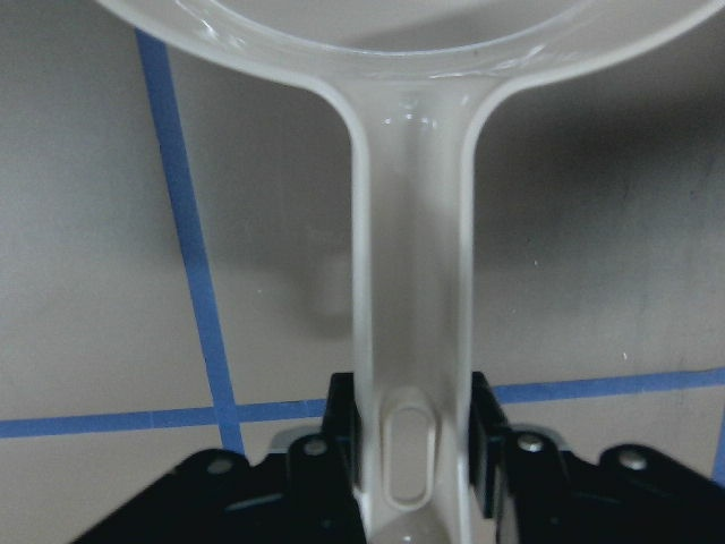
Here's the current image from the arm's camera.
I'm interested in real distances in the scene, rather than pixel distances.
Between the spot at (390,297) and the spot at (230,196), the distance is 8.5 centimeters.
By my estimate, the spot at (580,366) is 23.8 centimeters from the camera.
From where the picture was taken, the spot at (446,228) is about 15.7 centimeters away.
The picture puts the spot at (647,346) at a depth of 23.6 centimeters.
